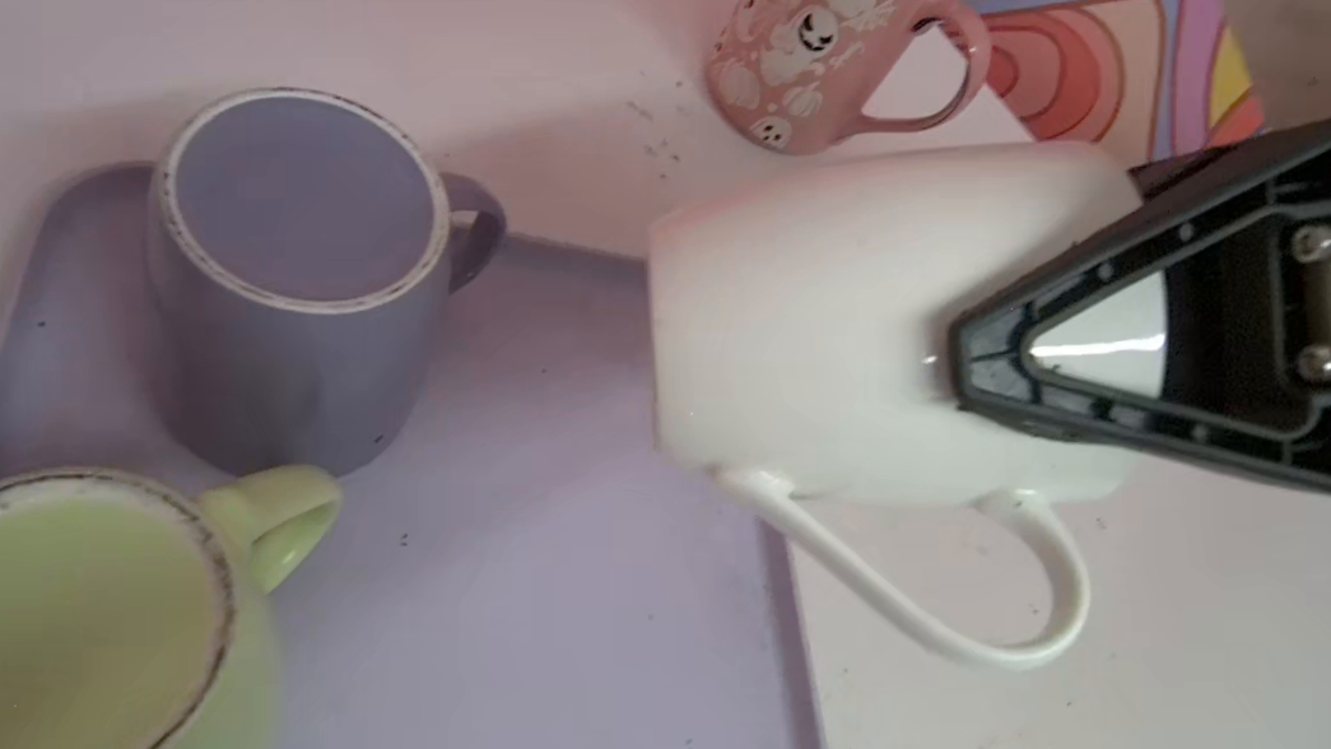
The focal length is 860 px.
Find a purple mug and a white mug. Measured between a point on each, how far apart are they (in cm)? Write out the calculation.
Purple mug: at (292, 317), depth ≈ 21.7 cm
White mug: at (808, 343), depth ≈ 17.8 cm
Difference across the image ≈ 12.5 cm
Depth difference = 21.7 − 17.8 = 3.9 cm
Total distance = √(difference across the image² + depth difference²) = √(12.5² + 3.9²) = 13.1 cm
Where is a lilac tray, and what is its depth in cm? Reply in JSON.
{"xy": [555, 661], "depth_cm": 28.9}
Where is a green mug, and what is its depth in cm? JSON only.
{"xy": [52, 687], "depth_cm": 14.7}
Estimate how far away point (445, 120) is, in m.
0.389
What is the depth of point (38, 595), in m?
0.153
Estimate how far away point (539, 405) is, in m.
0.334
